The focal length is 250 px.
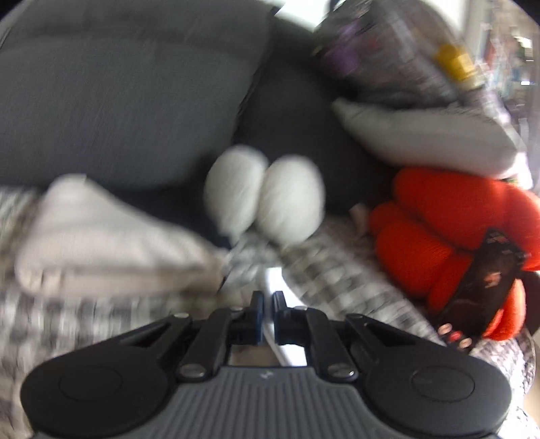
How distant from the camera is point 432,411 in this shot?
0.038 m

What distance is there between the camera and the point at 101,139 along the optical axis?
25.5 centimetres

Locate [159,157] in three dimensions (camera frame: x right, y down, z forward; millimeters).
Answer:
(-141, -107, 303)

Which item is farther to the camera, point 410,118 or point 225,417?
point 410,118

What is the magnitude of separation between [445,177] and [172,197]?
0.371 m

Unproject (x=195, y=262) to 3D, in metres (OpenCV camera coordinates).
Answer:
(-0.059, 0.021, 0.204)

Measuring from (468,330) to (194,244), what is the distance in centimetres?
33.2

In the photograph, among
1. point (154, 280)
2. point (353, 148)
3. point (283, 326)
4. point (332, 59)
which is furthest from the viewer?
point (353, 148)

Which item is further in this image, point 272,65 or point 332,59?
point 272,65

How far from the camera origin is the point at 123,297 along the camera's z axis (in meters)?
0.189

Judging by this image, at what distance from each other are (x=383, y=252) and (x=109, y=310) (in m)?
0.351

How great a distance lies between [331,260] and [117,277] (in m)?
0.237

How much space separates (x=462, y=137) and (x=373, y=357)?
327 mm

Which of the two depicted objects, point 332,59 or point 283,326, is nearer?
point 283,326

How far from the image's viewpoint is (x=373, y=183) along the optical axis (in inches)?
17.81

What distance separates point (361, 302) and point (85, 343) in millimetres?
267

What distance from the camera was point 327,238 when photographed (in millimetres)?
361

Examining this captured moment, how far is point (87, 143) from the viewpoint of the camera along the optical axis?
0.813 ft

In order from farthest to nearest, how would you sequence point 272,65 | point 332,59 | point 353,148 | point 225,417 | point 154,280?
1. point 353,148
2. point 272,65
3. point 332,59
4. point 154,280
5. point 225,417

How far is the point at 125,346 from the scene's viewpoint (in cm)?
6.5

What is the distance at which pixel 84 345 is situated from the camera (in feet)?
0.454

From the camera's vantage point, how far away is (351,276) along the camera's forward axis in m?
0.286

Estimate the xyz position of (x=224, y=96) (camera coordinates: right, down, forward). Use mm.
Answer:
(-64, -216, 339)
